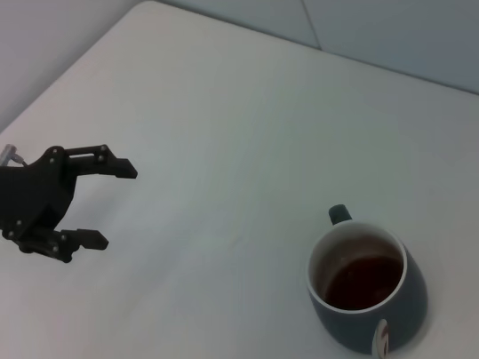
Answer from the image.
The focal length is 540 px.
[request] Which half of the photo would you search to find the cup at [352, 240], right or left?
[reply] right
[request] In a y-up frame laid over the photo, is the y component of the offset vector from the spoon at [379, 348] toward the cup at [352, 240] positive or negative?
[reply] positive
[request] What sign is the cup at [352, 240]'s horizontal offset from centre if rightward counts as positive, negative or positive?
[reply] positive
